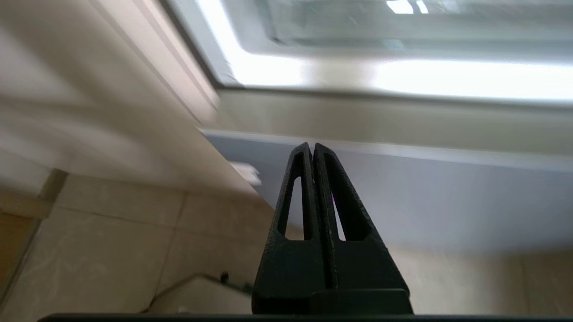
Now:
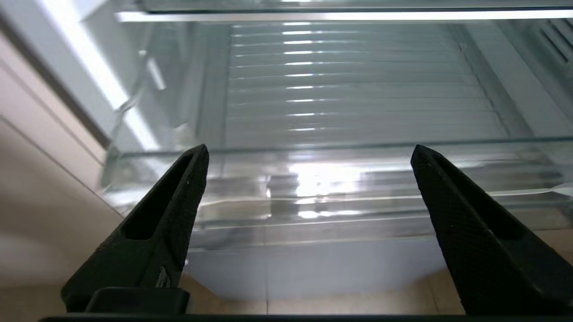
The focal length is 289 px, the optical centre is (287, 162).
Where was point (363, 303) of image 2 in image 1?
[436, 259]
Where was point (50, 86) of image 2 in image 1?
out of view
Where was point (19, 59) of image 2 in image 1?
out of view
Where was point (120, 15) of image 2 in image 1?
out of view
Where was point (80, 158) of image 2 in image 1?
[166, 52]
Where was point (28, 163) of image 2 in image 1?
[124, 54]
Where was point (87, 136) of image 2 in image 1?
[171, 25]
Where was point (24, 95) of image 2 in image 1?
out of view
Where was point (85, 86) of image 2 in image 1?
out of view
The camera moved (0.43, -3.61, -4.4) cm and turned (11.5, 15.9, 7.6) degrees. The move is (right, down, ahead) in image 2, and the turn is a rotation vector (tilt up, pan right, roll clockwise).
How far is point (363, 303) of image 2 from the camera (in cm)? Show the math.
In image 1: (436, 259)
Lens distortion: small
With the camera's turn undone = (436, 259) rotated by (-11.5, -15.9, -7.6) degrees = (367, 299)
Parallax in x = 367 - 363 = 4 px, too small to triangulate
Depth ~ 104.1 cm
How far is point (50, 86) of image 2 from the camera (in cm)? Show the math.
In image 1: out of view, so can't triangulate
Depth ~ 26.9 cm
